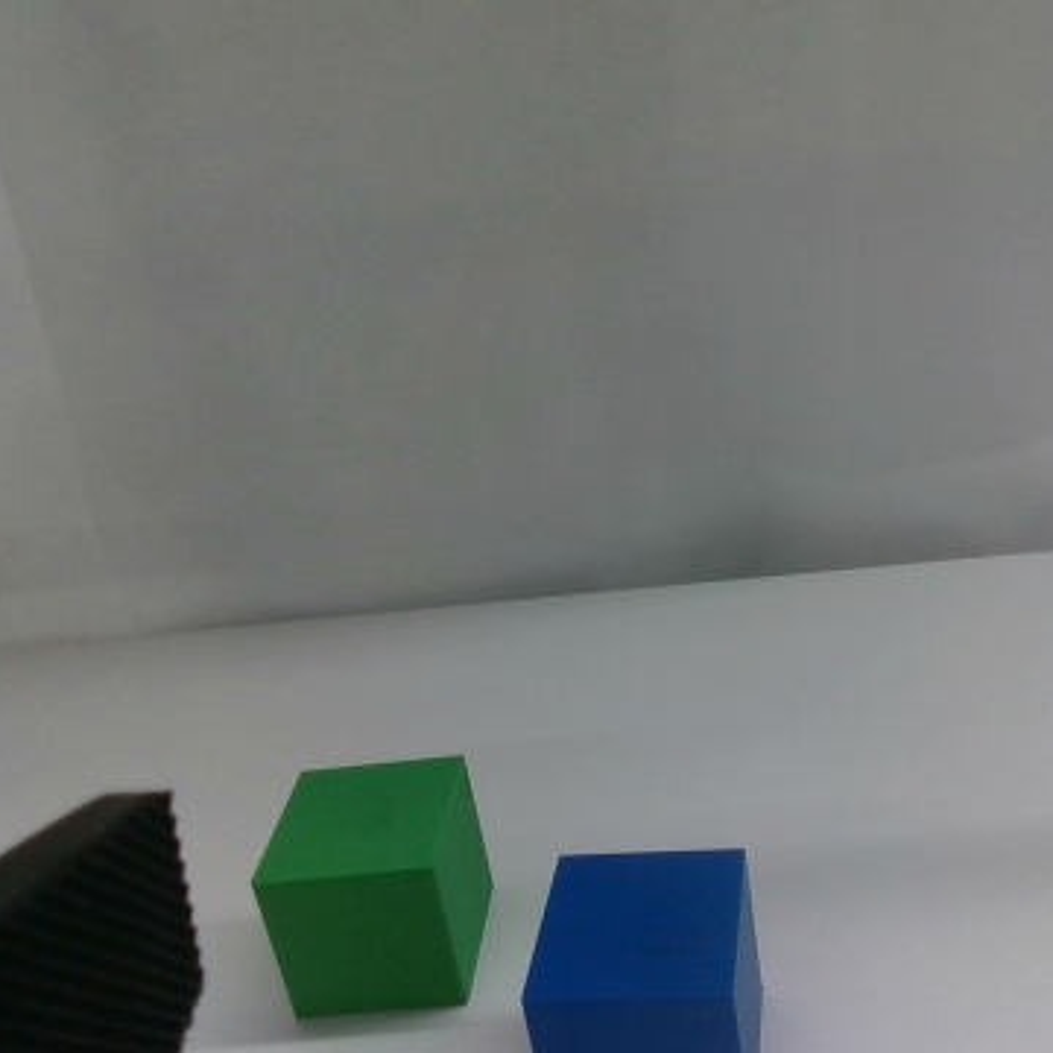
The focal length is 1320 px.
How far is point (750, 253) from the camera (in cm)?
54.2
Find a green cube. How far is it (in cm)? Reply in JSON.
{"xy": [367, 884], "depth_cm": 35.7}
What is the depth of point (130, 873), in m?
0.107
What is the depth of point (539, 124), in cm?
51.4
